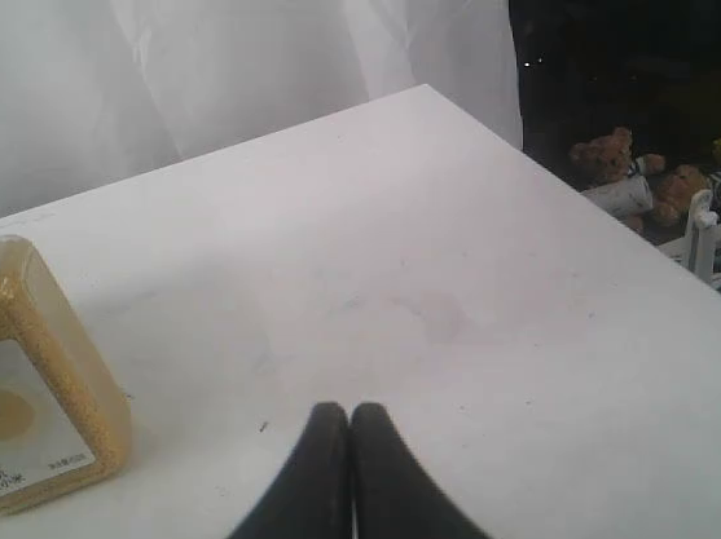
Question: I need to center on the spice bottle @ (1, 388). Shift left or right? Answer in JSON.
Answer: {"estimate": "left"}

Question: Compute the distance along the gripper's forward axis from the finger tips to the spice bottle @ (1, 388). (Unit: meters) Answer in JSON.
Answer: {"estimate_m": 0.165}

